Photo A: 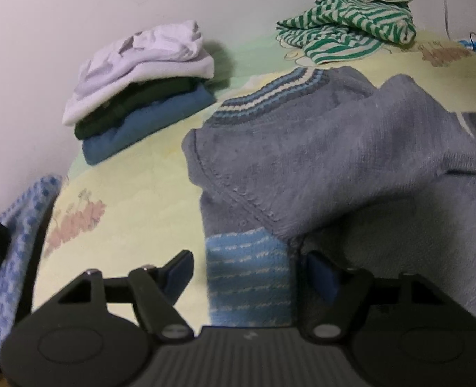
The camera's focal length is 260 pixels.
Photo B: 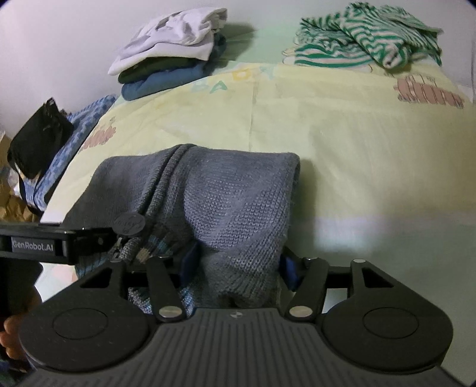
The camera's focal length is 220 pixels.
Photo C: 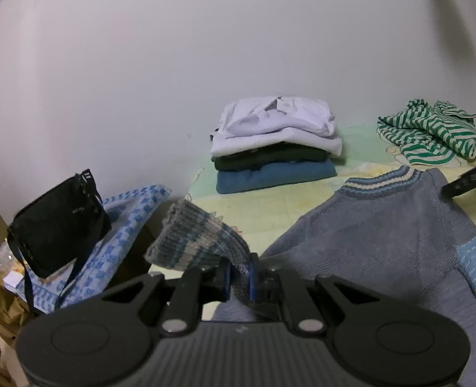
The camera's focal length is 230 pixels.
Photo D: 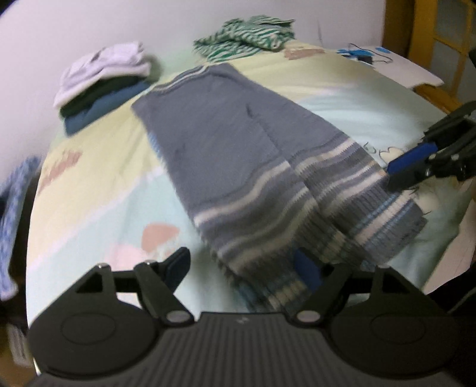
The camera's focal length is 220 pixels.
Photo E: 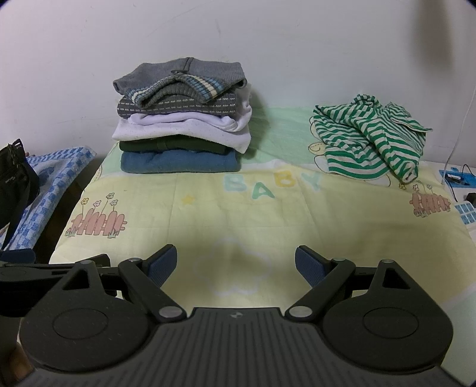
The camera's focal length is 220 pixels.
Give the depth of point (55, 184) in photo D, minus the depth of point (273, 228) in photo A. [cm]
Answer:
13.6 cm
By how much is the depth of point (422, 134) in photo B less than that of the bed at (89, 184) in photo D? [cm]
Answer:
9.9 cm
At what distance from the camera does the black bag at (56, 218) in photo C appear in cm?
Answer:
38.6 cm
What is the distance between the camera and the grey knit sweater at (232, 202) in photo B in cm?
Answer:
15.0 cm
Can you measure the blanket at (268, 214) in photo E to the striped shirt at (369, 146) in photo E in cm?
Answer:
29.4 cm
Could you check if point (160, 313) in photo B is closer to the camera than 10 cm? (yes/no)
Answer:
Yes
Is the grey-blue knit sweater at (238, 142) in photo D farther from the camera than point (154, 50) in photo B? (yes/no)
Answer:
No
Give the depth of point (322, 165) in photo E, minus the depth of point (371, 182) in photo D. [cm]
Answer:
20.9 cm
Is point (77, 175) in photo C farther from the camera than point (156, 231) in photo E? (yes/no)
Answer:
Yes
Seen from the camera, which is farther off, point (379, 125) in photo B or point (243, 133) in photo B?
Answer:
Point (243, 133) in photo B
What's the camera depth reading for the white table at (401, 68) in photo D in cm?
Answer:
68.8 cm
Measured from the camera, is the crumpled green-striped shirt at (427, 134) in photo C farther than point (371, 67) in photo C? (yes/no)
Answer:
No
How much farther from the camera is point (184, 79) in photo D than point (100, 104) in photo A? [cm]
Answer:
8.0 cm
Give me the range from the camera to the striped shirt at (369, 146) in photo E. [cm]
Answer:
41.9 cm
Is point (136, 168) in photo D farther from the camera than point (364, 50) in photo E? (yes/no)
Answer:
No
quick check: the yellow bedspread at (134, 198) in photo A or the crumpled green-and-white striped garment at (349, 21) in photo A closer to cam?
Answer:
The yellow bedspread
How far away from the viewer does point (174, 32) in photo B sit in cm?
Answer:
34.5 cm
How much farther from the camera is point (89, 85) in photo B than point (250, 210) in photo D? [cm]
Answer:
49.3 cm
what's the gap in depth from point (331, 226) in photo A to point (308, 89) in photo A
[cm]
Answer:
12.4 cm
